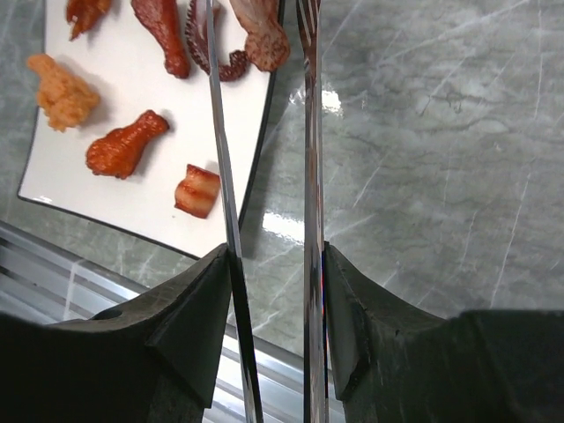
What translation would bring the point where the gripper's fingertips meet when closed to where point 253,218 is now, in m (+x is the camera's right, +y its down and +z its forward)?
(-0.021, -0.011, 0.111)

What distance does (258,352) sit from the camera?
26.8 centimetres

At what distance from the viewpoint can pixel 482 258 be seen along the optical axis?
0.212 meters

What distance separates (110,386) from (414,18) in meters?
0.240

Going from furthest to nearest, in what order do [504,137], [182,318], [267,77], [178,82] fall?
1. [178,82]
2. [267,77]
3. [504,137]
4. [182,318]

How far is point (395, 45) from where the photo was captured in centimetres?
21.8

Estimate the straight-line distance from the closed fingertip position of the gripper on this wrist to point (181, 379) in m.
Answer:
0.074

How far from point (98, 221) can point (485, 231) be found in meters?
0.292

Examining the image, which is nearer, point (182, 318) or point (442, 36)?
point (182, 318)

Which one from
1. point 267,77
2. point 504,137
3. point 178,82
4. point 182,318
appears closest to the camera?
point 182,318

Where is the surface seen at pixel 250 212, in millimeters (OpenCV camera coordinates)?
(-28, 3, 261)

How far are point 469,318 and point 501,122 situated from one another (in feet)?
0.690

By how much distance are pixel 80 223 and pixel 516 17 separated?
366 millimetres

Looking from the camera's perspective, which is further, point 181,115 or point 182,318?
point 181,115

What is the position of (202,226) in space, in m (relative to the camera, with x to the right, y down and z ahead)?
(-0.064, 0.013, 0.258)

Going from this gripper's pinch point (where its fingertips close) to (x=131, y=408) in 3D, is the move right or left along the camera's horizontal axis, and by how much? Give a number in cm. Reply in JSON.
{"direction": "left", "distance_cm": 2.3}

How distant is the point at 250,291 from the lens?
0.875ft

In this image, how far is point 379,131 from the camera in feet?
0.740

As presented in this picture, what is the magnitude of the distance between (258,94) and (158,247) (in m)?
0.153

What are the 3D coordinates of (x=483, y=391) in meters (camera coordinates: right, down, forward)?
(0.018, 0.017, 0.031)

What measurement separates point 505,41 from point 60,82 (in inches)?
11.92

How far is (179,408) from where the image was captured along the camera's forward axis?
8.1 cm

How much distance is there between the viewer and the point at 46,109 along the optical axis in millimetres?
263

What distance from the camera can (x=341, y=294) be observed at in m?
0.092

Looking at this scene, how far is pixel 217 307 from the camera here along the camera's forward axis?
117 millimetres

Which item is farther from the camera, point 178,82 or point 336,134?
point 178,82

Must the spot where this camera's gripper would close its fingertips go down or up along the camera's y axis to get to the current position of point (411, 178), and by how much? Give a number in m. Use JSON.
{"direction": "up", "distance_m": 0.038}
